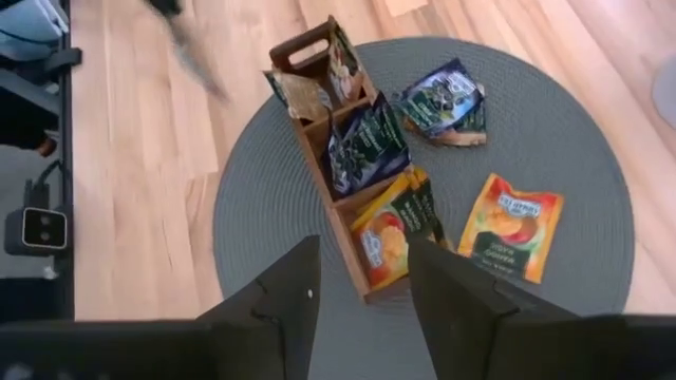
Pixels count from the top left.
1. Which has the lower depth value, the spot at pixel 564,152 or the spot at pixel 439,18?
That's the spot at pixel 564,152.
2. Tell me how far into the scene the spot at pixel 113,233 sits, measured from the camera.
I'd estimate 38.2 cm.
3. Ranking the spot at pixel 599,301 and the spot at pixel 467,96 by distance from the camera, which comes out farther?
Farther: the spot at pixel 467,96
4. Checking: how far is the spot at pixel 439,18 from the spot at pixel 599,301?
Looks like 30.0 cm.
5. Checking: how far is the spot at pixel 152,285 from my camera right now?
Depth: 35.3 cm.
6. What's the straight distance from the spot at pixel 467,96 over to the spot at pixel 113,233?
It's about 39.9 cm.
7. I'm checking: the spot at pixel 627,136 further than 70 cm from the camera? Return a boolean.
false
